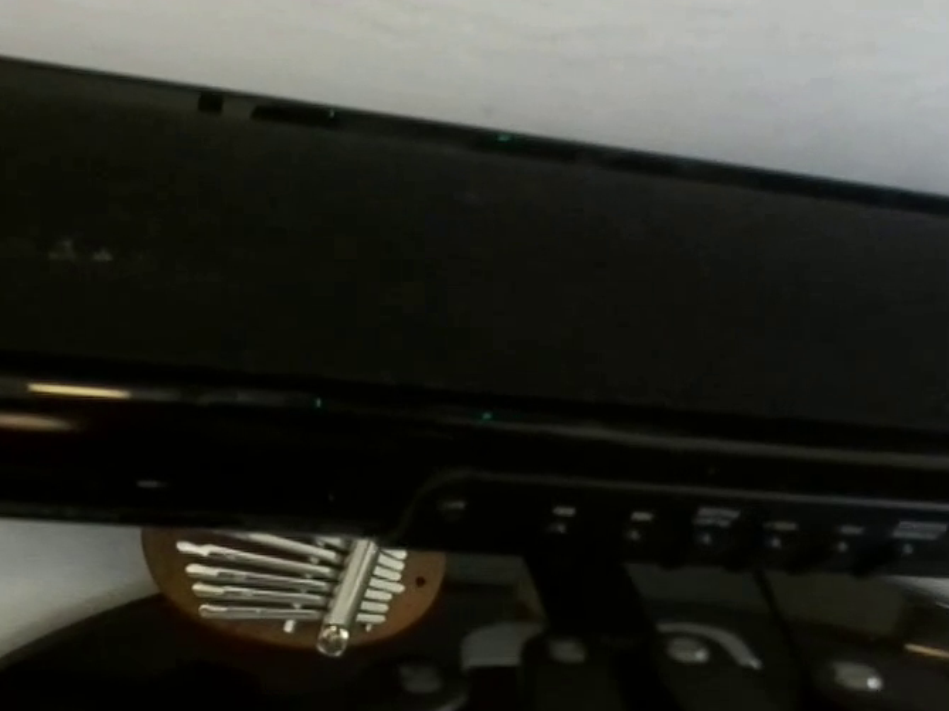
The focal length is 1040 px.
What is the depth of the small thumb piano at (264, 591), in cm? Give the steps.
Actual size ≈ 6.3 cm
Opposite edges: (156, 584), (434, 602)
Apparent size = √((434 - 156)² + (602 - 584)²) = 279 px
Depth = focal length × actual size / apparent size = 1040 × 6.3 / 279 = 23.5 cm
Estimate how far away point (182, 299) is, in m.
0.149
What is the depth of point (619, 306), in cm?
16.7
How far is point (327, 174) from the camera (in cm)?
16.3
